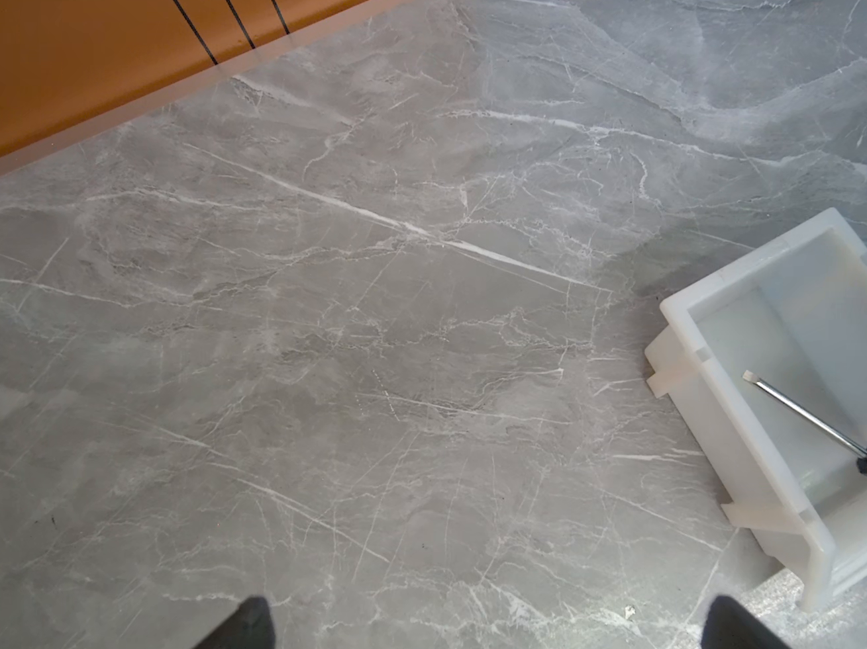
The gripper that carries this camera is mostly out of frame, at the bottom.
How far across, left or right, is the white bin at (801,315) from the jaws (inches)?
Probably 8.5 inches right.
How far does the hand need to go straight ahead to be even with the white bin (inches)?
It's 9.0 inches.
